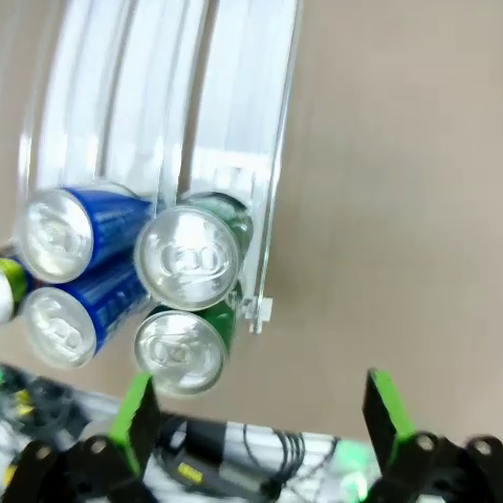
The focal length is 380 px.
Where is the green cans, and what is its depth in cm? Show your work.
Position in the image: (192, 257)
Opposite edges: (142, 231), (241, 265)
Span in pixels = √((241 − 142)² + (265 − 231)²) = 105 px
Physical span ≈ 5.0 cm
Distance = focal length × physical span ÷ span in pixels = 380 × 5.0 ÷ 105 = 18.1 cm
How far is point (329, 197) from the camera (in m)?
0.309
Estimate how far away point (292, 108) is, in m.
0.292
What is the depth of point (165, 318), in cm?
18.4
